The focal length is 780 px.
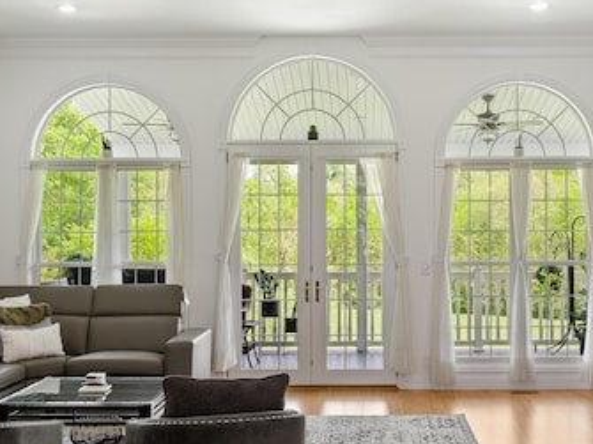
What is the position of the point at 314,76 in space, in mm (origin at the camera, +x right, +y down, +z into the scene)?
(173, -1360, 7383)

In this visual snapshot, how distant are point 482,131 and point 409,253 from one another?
134 centimetres

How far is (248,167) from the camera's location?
291 inches

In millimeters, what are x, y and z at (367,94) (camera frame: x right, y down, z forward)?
(670, -1194, 7337)

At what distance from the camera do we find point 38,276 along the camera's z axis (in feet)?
24.7

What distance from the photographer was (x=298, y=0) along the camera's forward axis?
20.0 feet

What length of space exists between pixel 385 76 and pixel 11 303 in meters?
3.75

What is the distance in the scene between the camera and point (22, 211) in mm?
7481

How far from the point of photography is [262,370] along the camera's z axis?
7.33 meters

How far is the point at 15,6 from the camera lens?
6395 mm

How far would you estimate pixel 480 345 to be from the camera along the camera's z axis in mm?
7158

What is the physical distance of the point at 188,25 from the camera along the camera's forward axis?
271 inches

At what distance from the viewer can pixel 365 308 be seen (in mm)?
7306

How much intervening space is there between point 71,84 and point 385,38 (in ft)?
9.63

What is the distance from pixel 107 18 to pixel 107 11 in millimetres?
225

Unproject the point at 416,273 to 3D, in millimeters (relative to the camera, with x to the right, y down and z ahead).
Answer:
(1114, 475, 7133)

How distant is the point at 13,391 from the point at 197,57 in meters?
3.37

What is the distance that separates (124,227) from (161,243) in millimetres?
386
